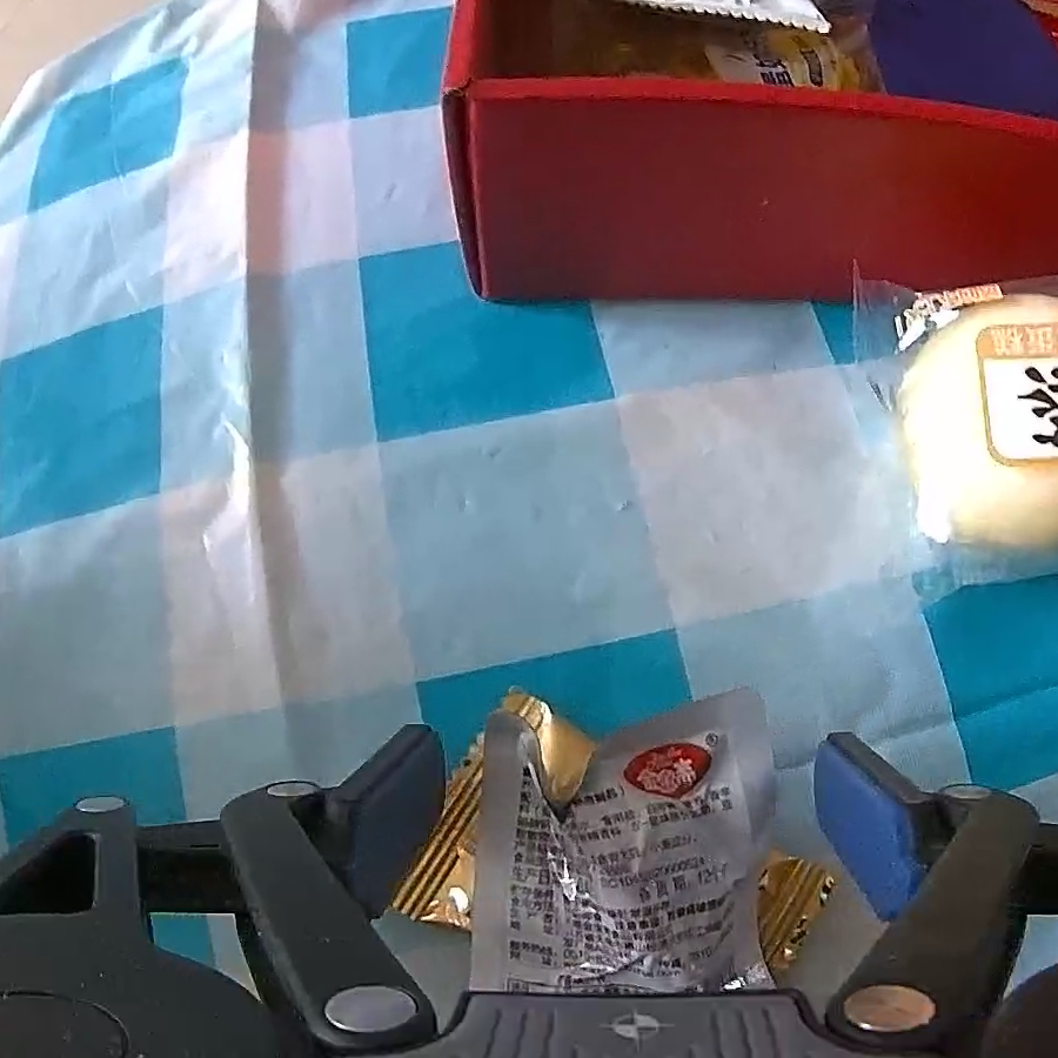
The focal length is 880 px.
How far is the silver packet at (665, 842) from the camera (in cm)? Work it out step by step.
Actual size: about 4.9 cm
Endpoints: (475, 842), (770, 842)
Size in pixels = 770 - 475 = 295 px
Distance = focal length * actual size / size in pixels = 880 * 4.9 / 295 = 14.6 cm
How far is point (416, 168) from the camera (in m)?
0.219
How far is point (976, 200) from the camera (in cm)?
17.6
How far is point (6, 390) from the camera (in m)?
0.191
